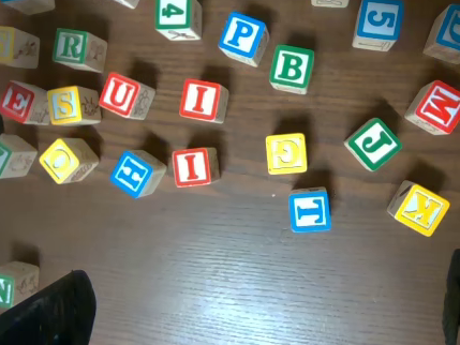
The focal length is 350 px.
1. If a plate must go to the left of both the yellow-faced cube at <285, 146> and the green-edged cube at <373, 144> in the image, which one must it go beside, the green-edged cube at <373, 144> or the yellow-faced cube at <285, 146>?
The yellow-faced cube.
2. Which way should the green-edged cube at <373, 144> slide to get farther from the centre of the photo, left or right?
Right.
